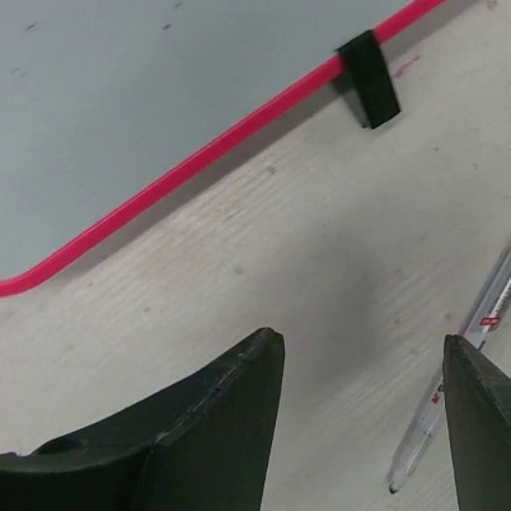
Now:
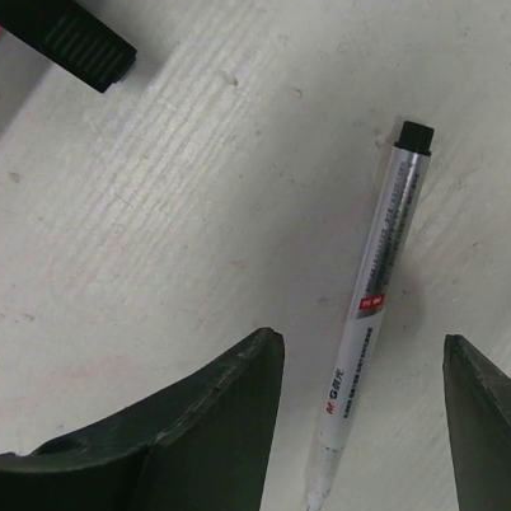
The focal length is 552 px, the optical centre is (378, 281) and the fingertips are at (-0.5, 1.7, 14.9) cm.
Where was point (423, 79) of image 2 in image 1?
out of view
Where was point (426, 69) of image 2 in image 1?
out of view
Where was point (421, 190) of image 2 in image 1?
out of view
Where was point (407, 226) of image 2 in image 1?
out of view
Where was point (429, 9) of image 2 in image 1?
out of view
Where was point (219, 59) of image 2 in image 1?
[432, 131]
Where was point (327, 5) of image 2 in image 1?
[508, 118]
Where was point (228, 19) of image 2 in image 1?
[445, 109]
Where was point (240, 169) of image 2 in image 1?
[421, 206]
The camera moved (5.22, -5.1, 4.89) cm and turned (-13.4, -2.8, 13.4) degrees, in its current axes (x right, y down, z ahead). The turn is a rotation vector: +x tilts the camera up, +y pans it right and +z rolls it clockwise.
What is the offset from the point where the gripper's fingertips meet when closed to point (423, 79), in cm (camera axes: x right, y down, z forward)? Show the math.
Same point in image 1: out of view, so can't triangulate
Depth by eye ~ 15.1 cm
Right of the camera = (x - centre x) * depth / focal length = (423 - 378) * 15.1 / 552 = 1.2 cm
Down from the camera = (y - centre y) * depth / focal length = (79 - 281) * 15.1 / 552 = -5.5 cm
Offset = (right, down, depth) - fingertips = (1.2, -5.5, 15.1) - (-0.5, 1.7, 14.9) = (1.7, -7.2, 0.2) cm
Is that point where the fingertips would close? no
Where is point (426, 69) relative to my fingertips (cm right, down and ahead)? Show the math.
Same point in image 1: out of view, so can't triangulate
Depth by eye ~ 15.0 cm
Right of the camera = (x - centre x) * depth / focal length = (426 - 378) * 15.0 / 552 = 1.3 cm
Down from the camera = (y - centre y) * depth / focal length = (69 - 281) * 15.0 / 552 = -5.8 cm
Offset = (right, down, depth) - fingertips = (1.3, -5.8, 15.0) - (-0.5, 1.7, 14.9) = (1.8, -7.5, 0.1) cm
Is that point where the fingertips would close? no
